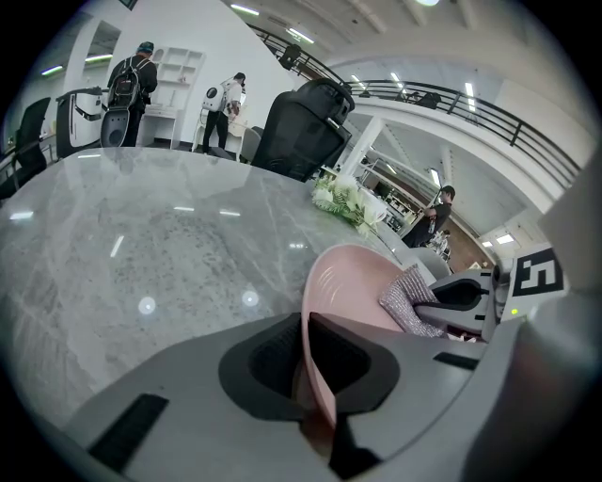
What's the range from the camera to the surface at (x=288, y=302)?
5.0 in
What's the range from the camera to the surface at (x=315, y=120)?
20.1 in
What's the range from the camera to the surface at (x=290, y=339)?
3.3 in
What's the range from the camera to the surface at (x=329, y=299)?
5.6 in
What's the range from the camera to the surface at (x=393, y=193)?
110.2 in
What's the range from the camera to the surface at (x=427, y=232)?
60.9 in
